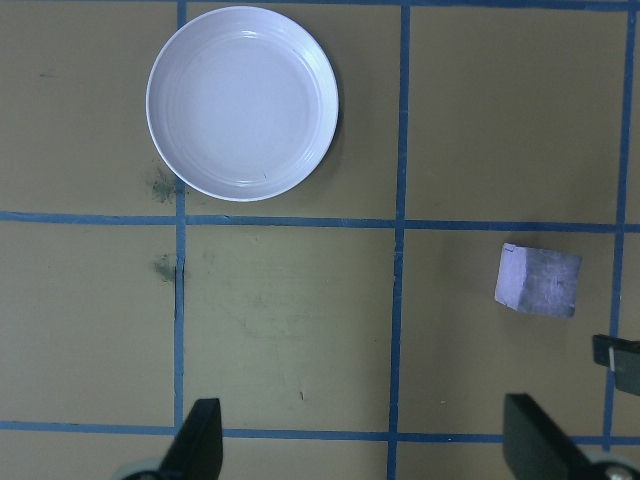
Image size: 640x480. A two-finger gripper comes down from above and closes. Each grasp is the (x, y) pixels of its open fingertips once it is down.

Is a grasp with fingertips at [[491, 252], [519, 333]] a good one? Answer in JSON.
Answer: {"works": false, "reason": "slips"}

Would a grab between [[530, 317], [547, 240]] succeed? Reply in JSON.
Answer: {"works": true}

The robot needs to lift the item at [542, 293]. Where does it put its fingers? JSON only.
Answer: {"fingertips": [[528, 320], [543, 237]]}

